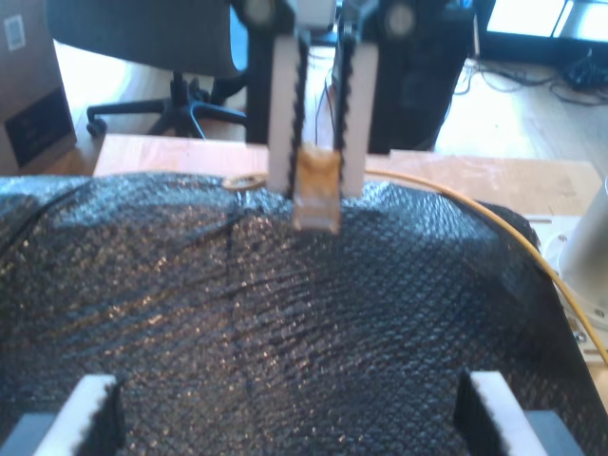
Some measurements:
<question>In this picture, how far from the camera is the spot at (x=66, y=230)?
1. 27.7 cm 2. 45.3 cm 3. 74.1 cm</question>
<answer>2</answer>
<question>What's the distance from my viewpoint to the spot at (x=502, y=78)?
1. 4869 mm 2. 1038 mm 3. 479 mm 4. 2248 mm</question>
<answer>4</answer>
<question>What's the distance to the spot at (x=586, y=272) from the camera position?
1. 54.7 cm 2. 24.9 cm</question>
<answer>1</answer>
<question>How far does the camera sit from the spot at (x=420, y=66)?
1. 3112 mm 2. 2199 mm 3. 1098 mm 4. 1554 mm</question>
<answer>4</answer>
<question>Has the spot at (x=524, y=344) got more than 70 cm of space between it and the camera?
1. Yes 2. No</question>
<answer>2</answer>
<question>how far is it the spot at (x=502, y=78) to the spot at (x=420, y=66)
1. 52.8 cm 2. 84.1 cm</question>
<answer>2</answer>
